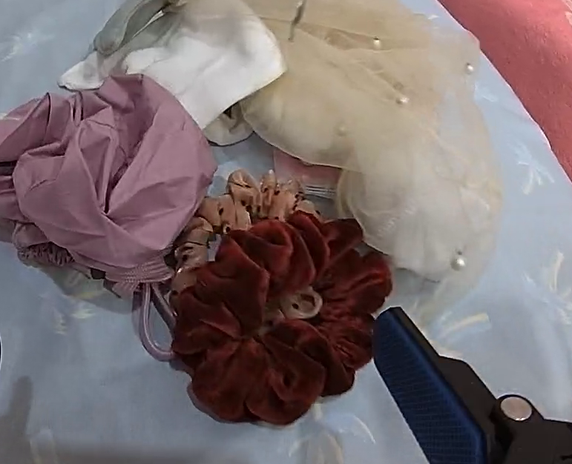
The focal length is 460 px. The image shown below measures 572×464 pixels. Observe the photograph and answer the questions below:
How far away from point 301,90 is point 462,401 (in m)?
0.136

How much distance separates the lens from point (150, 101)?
166 millimetres

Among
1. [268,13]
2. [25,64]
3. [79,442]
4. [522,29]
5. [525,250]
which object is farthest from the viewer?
[522,29]

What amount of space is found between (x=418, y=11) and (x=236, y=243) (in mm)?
347

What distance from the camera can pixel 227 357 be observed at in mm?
147

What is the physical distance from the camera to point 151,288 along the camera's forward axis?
17.3 centimetres

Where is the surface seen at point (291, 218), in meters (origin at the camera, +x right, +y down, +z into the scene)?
(0.002, -0.005, 0.168)

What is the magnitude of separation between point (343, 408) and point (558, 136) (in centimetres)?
41.2

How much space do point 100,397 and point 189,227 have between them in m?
0.075

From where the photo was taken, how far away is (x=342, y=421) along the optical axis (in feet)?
0.548

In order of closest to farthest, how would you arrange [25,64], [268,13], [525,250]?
[268,13] → [25,64] → [525,250]

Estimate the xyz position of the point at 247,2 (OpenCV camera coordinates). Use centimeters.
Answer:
(-1.4, -10.5, 19.1)

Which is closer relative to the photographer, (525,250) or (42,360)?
(42,360)

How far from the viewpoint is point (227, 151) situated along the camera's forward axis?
22.4cm

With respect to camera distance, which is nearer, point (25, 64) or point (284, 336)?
point (284, 336)

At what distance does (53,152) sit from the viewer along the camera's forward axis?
137mm

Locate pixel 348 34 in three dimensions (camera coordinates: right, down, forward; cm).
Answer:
(3.0, -8.6, 18.8)

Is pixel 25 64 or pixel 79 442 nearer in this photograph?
pixel 79 442

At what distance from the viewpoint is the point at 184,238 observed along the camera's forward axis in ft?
0.581

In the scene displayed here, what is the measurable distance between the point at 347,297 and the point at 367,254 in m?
0.019

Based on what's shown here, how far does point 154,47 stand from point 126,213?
10.6 centimetres

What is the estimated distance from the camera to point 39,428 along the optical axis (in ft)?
0.435

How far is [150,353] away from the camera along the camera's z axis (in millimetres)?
161
